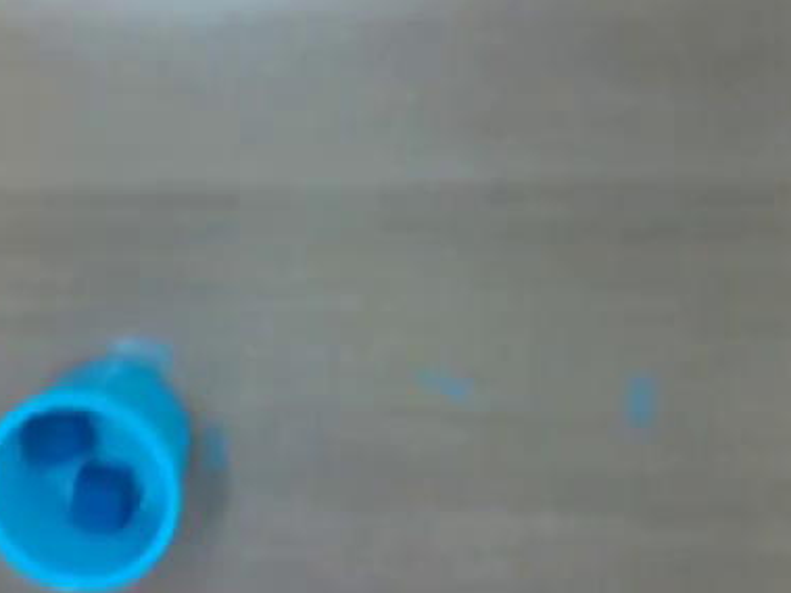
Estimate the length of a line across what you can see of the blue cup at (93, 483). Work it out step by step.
Physical span ~ 10.0 cm
Edge pixels: (35, 394), (149, 569)
Span in the image = sqrt((149 - 35)**2 + (569 - 394)**2) = 209 px
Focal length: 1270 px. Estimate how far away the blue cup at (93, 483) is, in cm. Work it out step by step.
Distance from the camera = focal length * physical span / span in the image = 1270 * 10.0 / 209 = 60.8 cm
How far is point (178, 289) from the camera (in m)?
0.647
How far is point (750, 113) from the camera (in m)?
0.592
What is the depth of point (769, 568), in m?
0.649
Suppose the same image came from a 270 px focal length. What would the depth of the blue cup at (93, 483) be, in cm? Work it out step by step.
Distance from the camera = focal length * physical span / span in the image = 270 * 10.0 / 209 = 12.9 cm
